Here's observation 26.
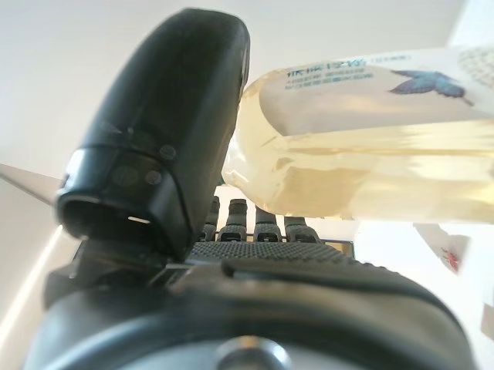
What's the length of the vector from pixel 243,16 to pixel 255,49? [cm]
around 2.9 cm
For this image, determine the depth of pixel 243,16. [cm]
around 19.5 cm
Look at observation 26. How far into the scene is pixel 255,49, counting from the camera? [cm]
around 21.7 cm
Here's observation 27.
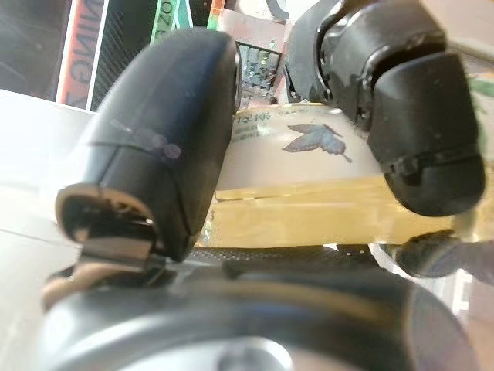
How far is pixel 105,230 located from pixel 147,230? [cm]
around 1.0 cm
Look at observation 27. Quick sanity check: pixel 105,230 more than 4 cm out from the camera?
yes
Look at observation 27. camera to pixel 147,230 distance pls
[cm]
around 5.4 cm
